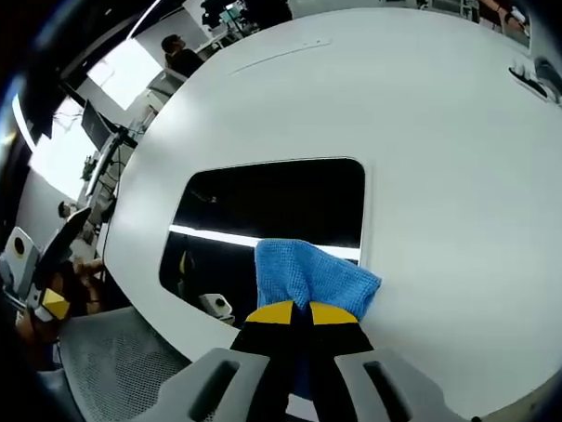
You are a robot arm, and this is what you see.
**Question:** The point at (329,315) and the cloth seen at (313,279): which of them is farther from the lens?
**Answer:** the cloth seen at (313,279)

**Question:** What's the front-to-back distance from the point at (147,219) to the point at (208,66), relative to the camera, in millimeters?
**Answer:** approx. 385 mm

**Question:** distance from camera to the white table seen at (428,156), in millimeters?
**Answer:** approx. 132 mm

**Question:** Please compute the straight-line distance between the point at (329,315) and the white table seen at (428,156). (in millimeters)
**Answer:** approx. 154 mm

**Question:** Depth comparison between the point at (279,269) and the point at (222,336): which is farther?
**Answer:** the point at (222,336)

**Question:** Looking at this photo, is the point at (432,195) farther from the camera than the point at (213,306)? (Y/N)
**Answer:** N

